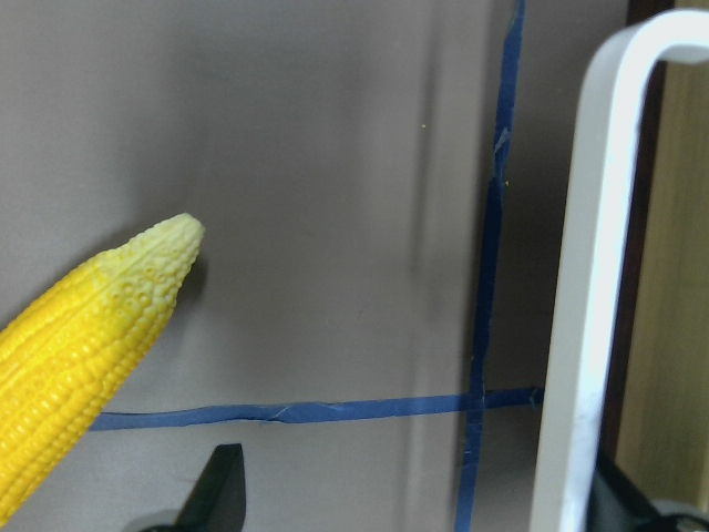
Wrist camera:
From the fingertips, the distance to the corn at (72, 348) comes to 12.3 centimeters.
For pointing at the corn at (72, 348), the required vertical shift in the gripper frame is up.
